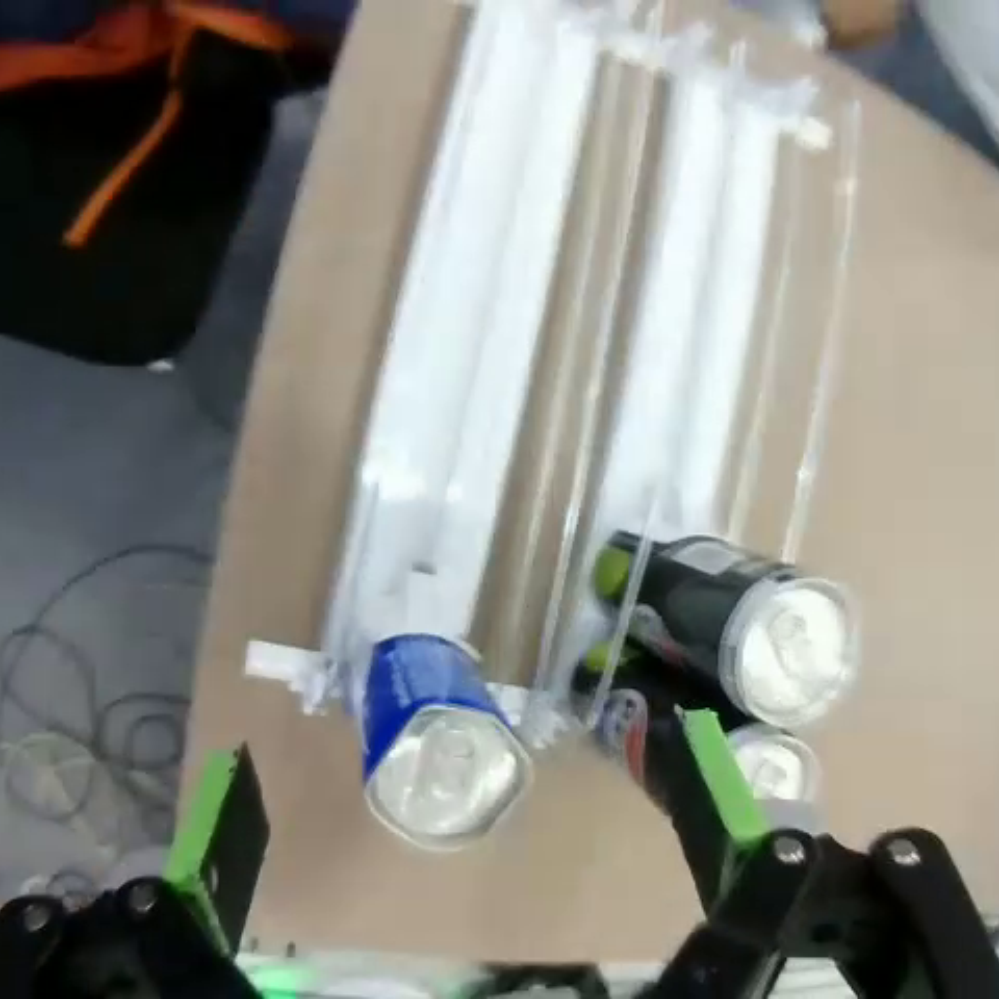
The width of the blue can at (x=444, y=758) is 0.047 metres.
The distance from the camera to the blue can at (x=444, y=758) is 0.228 metres.
